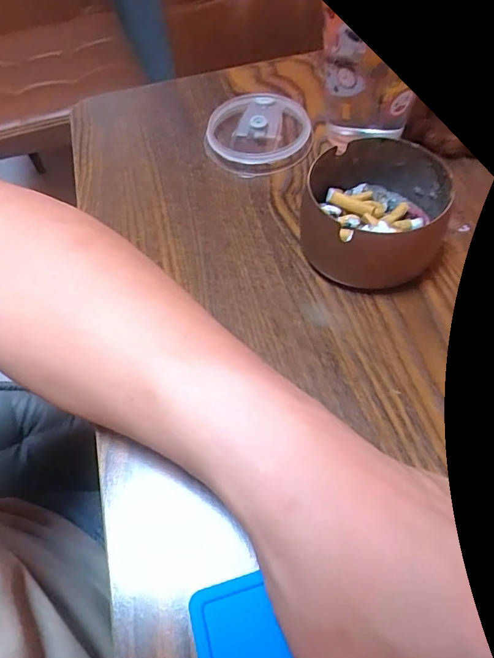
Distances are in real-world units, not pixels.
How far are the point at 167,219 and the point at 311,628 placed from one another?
0.879 feet

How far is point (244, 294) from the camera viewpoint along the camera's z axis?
293mm

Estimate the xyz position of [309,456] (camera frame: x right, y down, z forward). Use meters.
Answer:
(0.022, 0.045, 0.164)

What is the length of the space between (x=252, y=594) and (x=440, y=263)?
0.715 ft

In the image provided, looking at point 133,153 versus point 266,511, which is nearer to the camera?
point 266,511

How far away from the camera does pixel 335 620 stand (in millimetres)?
145

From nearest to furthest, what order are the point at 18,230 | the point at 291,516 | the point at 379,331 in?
the point at 291,516 < the point at 18,230 < the point at 379,331

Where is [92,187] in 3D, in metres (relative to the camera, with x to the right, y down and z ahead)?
(-0.122, -0.111, 0.367)

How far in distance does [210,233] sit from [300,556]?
8.94 inches

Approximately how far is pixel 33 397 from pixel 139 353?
0.35 meters

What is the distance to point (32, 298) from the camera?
0.21m

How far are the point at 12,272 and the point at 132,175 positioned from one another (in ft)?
0.59

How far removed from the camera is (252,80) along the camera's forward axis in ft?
1.48

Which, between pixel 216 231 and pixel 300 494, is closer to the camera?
pixel 300 494

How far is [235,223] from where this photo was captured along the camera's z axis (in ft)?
1.08

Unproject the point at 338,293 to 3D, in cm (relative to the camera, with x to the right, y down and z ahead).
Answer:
(5.7, -2.2, 29.1)

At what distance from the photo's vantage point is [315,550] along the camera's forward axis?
0.497 ft

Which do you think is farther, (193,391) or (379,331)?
(379,331)

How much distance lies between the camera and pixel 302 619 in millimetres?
150

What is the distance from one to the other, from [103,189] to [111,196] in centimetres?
1.7

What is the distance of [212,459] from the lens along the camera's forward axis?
0.17 m

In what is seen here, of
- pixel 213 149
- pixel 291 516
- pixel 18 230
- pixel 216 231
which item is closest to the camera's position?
pixel 291 516

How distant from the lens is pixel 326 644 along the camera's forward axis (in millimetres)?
146
